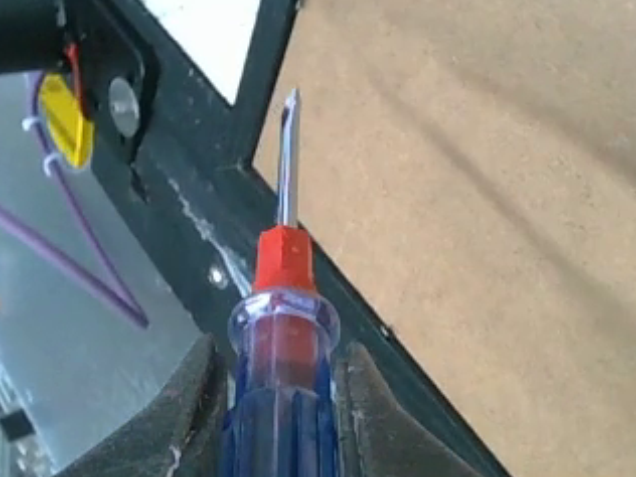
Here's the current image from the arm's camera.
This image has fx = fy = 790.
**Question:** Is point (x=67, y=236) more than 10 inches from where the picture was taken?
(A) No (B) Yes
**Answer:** (B) Yes

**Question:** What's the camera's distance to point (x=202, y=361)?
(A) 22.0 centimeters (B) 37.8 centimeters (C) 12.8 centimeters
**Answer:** (C) 12.8 centimeters

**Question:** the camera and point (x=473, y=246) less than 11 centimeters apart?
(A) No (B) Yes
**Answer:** (A) No

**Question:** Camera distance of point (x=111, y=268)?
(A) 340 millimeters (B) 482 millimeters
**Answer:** (B) 482 millimeters

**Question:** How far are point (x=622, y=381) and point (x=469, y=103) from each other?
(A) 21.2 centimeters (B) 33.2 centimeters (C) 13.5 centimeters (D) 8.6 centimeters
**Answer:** (D) 8.6 centimeters

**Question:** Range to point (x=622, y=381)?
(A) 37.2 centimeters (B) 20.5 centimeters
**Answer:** (B) 20.5 centimeters

